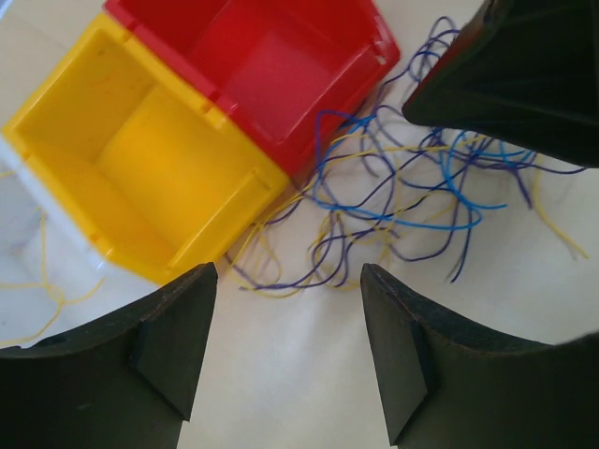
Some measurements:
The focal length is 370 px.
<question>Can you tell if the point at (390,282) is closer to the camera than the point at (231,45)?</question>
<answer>yes</answer>
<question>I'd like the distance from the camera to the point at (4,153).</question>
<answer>0.273m</answer>
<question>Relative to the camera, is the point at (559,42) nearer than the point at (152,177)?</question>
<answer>yes</answer>
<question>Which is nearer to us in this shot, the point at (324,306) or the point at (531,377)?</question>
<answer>the point at (531,377)</answer>
